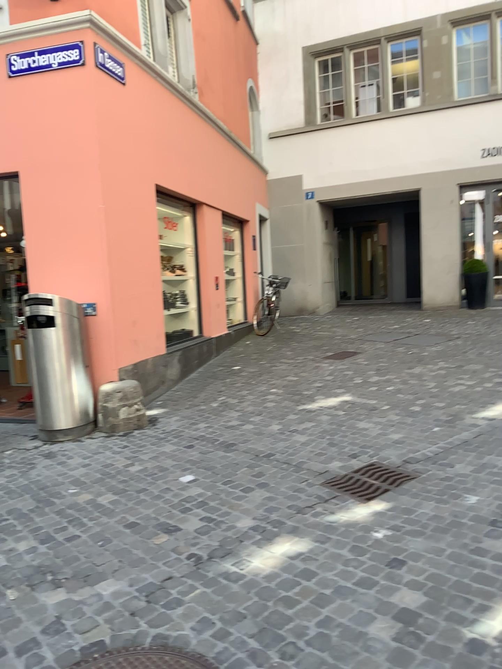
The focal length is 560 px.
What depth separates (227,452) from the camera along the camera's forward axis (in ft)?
13.7

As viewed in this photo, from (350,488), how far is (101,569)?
4.91 ft

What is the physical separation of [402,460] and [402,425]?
708mm

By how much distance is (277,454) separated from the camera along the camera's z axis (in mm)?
4039

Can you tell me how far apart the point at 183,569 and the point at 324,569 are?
2.10 ft

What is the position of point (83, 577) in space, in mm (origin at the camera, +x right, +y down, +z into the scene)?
(-769, 1119, 2549)

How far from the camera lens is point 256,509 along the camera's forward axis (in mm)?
3145

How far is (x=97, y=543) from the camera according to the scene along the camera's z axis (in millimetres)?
2873

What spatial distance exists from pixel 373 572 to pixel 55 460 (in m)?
2.79

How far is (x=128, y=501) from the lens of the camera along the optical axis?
3.39 m

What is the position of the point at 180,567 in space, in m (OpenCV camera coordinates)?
(-0.33, 1.08, 2.57)

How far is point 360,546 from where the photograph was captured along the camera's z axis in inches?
104

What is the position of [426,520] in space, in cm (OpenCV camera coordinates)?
(89, 96, 285)

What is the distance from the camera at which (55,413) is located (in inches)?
192

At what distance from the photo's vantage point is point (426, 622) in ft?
6.70

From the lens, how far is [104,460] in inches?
165
